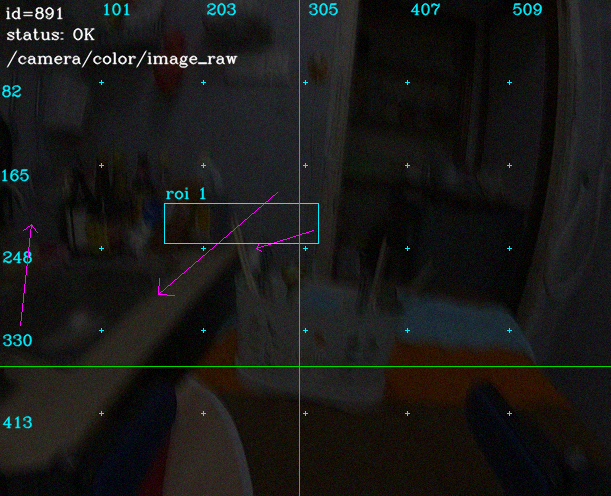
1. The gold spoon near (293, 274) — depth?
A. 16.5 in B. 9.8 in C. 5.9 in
A. 16.5 in
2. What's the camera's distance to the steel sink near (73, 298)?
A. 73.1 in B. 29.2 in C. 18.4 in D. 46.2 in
B. 29.2 in
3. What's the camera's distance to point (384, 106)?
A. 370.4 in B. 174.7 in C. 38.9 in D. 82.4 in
D. 82.4 in
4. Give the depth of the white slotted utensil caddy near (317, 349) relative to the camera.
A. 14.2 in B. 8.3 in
A. 14.2 in
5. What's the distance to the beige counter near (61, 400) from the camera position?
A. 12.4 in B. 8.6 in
A. 12.4 in
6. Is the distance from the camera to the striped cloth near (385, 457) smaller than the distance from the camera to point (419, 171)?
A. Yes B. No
A. Yes
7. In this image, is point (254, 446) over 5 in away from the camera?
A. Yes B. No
A. Yes
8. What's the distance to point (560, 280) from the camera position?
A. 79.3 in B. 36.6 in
B. 36.6 in
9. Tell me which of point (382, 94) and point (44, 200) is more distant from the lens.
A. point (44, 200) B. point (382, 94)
B. point (382, 94)
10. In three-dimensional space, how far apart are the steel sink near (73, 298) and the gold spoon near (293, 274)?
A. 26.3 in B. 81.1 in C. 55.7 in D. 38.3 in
A. 26.3 in
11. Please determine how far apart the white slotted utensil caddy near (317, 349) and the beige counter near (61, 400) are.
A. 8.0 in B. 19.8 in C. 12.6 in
C. 12.6 in
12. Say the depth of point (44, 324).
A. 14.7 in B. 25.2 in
B. 25.2 in
